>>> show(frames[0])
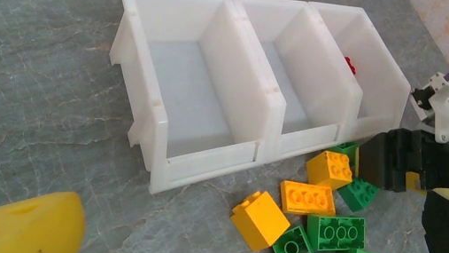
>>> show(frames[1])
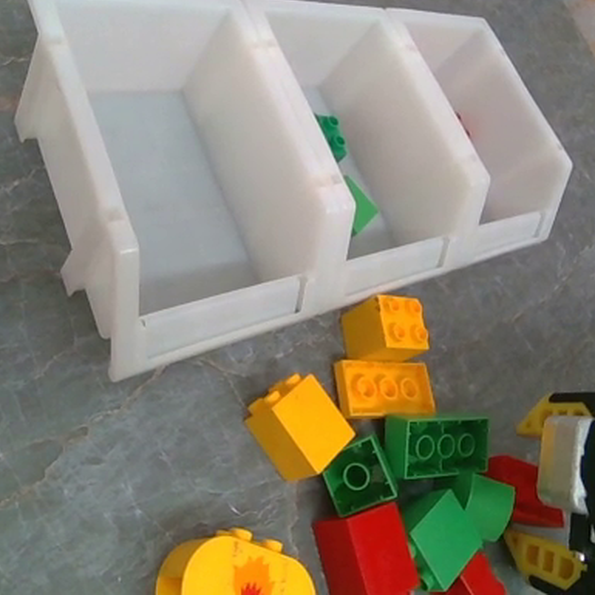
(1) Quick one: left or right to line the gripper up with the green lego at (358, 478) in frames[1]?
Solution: Right
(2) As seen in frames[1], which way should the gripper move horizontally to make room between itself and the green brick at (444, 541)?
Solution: Left
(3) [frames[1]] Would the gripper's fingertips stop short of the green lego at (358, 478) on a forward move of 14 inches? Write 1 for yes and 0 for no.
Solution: 0
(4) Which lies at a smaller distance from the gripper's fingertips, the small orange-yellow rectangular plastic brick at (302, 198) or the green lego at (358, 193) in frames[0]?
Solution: The small orange-yellow rectangular plastic brick
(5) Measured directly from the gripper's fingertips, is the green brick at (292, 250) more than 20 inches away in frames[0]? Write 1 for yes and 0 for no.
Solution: 0
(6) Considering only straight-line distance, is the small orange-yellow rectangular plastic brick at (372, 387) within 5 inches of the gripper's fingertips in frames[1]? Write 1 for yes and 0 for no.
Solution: 0
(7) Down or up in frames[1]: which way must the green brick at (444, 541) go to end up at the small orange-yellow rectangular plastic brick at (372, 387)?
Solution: Up
